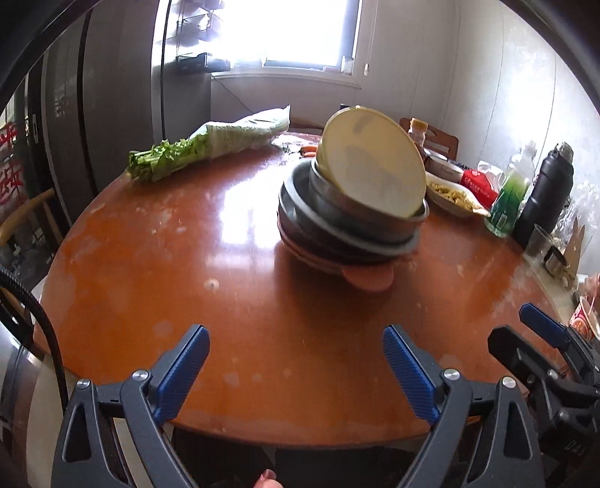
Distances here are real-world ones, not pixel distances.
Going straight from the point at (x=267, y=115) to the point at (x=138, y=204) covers 16.0 inches.
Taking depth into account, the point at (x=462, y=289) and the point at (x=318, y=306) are 7.3 inches apart.
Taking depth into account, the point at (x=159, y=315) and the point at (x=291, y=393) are 4.8 inches apart.
